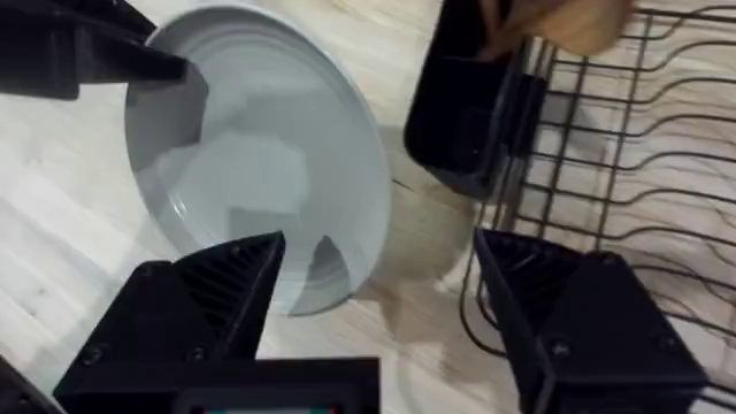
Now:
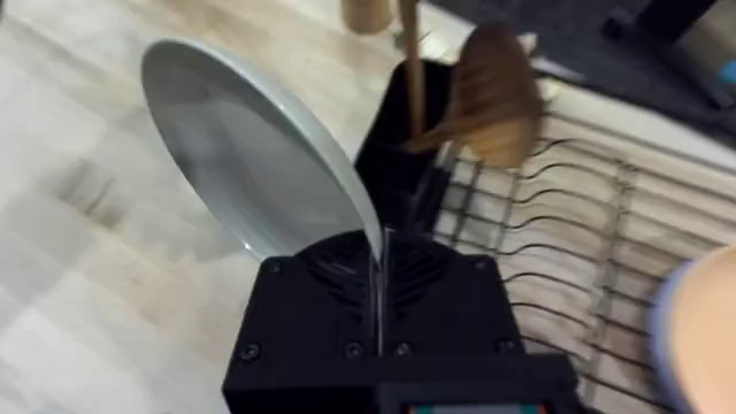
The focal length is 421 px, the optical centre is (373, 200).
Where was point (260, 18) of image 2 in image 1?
out of view
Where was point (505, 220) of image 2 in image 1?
[624, 128]
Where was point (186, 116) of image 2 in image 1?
[213, 66]
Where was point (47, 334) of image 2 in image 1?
hidden
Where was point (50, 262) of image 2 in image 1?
hidden
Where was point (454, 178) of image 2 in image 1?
[553, 86]
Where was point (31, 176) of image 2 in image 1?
hidden
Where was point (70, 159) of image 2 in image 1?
hidden
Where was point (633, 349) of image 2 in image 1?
out of view
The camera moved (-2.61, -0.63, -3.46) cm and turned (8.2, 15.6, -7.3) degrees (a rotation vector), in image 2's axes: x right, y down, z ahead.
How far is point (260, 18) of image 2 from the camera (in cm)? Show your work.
In image 1: out of view, so can't triangulate
Estimated depth ≈ 50.1 cm
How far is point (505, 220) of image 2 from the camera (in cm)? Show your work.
In image 1: (624, 128)
Lens distortion: small
Corrected for the turn = (624, 128) rotated by (-8.2, -15.6, 7.3) degrees = (489, 215)
Disparity in x = 489 - 505 = -16 px
Pixels from centre = 489 - 373 = 116 px
Depth = (focal length × move right - pixels from centre × move ahead) / disparity = (421 × (-2.61) - 116 × (-3.46)) / (-16) = (-1098.81 - (-401.36)) / (-16) = -697.45 / (-16) = 43.6 cm
